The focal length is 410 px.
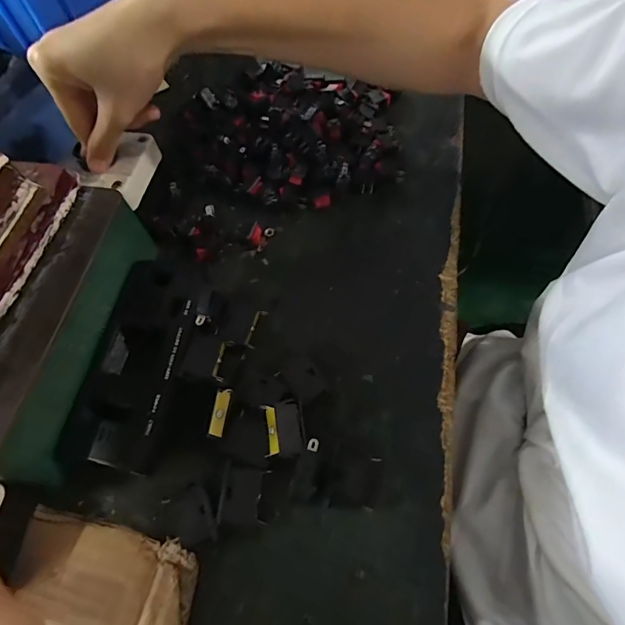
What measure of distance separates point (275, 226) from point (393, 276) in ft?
0.351

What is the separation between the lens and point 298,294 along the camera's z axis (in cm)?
31.3

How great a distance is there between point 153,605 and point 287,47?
0.348 m

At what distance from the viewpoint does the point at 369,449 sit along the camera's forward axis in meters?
0.255

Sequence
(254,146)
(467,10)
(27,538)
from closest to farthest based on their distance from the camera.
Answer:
(27,538), (467,10), (254,146)

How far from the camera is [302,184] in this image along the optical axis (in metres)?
0.347

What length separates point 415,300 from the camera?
0.308 meters

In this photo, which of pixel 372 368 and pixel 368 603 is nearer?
pixel 368 603

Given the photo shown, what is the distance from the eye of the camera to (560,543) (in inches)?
11.29

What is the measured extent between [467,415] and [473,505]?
0.074 meters

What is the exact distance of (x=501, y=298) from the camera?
106.2 cm

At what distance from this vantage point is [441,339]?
294 mm

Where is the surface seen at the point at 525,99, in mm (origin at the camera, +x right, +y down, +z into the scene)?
(139, -139, 268)

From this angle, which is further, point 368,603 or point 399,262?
point 399,262

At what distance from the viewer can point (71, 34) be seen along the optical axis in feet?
0.776

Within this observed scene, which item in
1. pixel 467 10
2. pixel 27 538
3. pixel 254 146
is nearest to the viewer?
pixel 27 538

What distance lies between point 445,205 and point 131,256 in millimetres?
253

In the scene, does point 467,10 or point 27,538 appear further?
point 467,10

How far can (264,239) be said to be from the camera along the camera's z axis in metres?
0.342

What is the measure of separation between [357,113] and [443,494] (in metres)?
0.319

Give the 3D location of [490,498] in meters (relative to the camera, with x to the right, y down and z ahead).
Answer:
(0.141, 0.148, 0.327)

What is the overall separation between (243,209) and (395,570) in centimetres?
28.3

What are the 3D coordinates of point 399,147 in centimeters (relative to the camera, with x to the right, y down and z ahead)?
(7.7, -14.6, 36.4)
